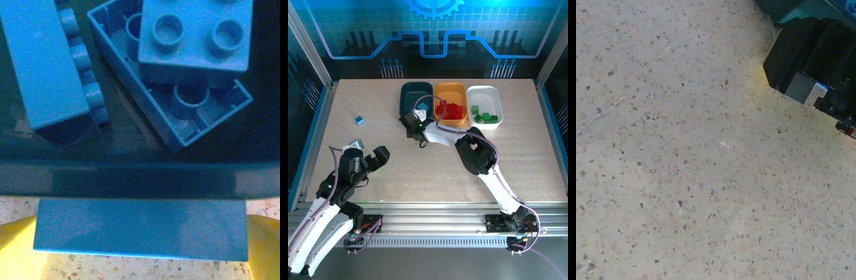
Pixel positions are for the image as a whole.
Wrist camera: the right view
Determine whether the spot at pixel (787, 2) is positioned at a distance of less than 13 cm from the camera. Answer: no
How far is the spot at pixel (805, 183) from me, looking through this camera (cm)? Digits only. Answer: 32.9
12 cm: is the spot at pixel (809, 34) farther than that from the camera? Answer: yes
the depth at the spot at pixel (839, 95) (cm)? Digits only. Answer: 26.0
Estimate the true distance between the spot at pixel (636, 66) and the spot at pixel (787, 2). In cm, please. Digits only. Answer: 14.6
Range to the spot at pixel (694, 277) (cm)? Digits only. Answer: 24.9
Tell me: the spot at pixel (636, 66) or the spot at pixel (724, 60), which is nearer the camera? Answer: spot at pixel (636, 66)
